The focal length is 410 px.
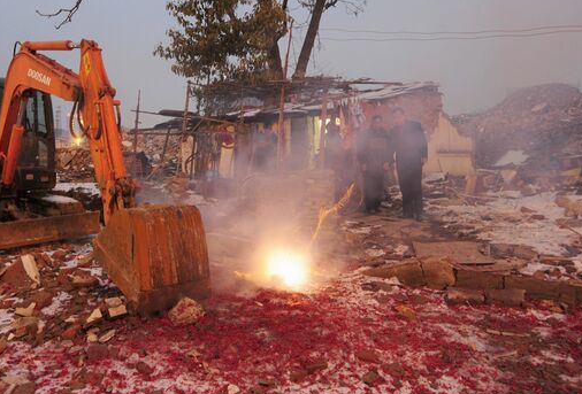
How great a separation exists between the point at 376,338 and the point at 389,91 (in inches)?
657

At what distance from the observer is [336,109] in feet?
47.8

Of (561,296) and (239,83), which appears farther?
(239,83)

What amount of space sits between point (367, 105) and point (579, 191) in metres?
5.95

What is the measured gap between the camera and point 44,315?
13.1 feet

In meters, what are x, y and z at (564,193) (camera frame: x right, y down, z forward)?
(7.15, -0.12, 12.06)

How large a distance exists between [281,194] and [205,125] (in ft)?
31.7

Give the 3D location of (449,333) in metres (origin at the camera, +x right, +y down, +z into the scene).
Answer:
(1.38, 1.22, 3.95)

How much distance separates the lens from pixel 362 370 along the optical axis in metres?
3.24

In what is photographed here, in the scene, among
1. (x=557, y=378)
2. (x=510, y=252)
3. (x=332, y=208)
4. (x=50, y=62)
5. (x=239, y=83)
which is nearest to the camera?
(x=557, y=378)

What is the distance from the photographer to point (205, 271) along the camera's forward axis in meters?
4.05

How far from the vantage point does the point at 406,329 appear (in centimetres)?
399

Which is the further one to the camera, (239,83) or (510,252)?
(239,83)

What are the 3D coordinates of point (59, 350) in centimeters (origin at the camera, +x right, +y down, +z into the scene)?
(-197, 131, 330)

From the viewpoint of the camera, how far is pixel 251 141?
14.3 metres

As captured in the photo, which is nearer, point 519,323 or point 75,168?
point 519,323

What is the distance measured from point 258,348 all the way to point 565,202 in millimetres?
9063

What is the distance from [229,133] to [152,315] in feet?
39.3

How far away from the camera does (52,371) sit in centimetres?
300

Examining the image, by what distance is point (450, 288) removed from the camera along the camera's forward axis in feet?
16.2

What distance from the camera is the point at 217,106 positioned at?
57.5 ft

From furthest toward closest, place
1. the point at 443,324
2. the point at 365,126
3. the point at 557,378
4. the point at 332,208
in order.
the point at 365,126 → the point at 332,208 → the point at 443,324 → the point at 557,378

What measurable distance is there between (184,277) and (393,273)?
2.72 meters
